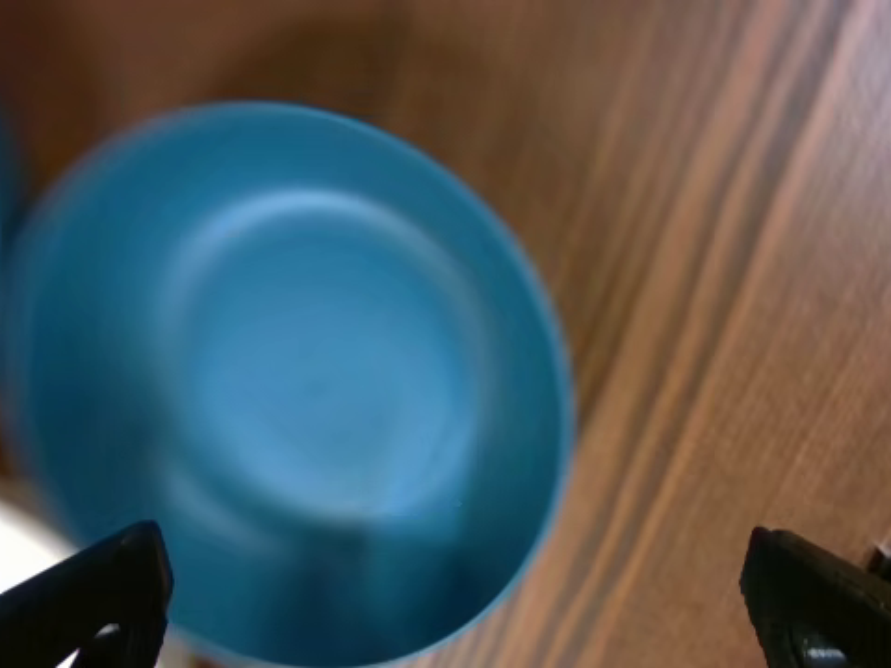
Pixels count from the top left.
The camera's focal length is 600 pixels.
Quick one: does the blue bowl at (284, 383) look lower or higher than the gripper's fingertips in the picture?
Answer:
Higher
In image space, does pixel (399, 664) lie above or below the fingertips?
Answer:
Below
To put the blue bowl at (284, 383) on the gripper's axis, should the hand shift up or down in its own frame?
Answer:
Down
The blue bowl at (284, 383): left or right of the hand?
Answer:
Left
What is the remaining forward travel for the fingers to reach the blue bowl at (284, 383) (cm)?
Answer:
15.4 centimetres
